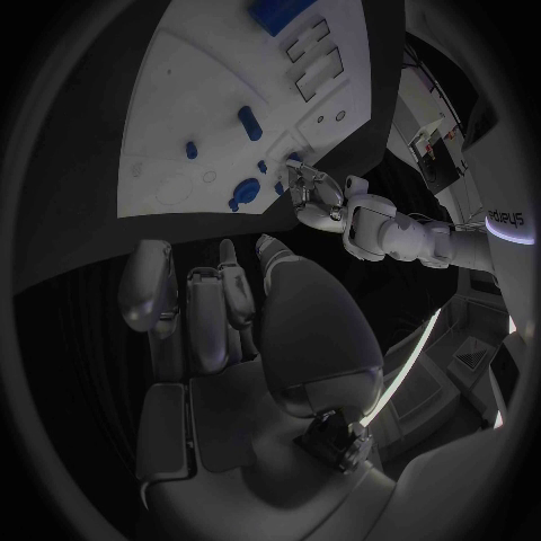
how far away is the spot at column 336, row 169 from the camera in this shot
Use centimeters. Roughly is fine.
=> Its depth is about 43 cm.
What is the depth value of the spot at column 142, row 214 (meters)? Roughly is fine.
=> Estimated at 0.20 m.
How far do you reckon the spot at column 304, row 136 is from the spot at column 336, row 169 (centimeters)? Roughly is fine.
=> The distance is about 26 cm.
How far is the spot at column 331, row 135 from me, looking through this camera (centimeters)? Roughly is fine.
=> Approximately 26 cm.
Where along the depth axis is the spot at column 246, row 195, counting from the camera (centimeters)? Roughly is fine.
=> Approximately 31 cm.
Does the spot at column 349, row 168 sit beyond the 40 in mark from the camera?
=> No.
